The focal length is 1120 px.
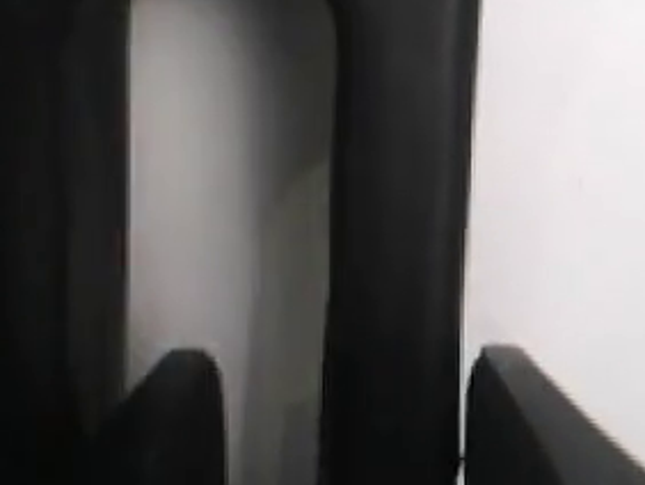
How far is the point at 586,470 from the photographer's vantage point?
90mm

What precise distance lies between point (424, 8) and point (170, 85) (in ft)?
0.183

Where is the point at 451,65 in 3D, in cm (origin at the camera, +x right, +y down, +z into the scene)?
(1.3, -1.7, 10.9)

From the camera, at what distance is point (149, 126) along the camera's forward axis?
0.154 m

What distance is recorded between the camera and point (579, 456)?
0.092 m

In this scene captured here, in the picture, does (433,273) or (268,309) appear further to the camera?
(268,309)

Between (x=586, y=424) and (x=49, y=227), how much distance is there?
5.1 cm

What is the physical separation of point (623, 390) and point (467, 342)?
23mm

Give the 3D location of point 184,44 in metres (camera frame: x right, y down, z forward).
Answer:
(-0.019, -0.027, 0.151)

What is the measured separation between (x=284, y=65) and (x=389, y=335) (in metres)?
0.049

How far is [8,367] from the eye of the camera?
0.102 metres

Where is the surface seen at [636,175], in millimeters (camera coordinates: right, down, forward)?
(43, -9, 155)

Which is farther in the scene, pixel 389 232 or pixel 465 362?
pixel 465 362

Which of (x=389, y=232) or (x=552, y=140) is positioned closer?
(x=389, y=232)

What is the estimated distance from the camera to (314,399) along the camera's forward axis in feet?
0.531

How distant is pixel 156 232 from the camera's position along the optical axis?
0.158m

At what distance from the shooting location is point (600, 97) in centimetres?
15.3

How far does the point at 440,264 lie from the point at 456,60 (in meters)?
0.021

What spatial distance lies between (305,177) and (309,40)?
0.019m

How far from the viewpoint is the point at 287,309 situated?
0.522ft

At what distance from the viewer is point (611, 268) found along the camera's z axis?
0.520ft
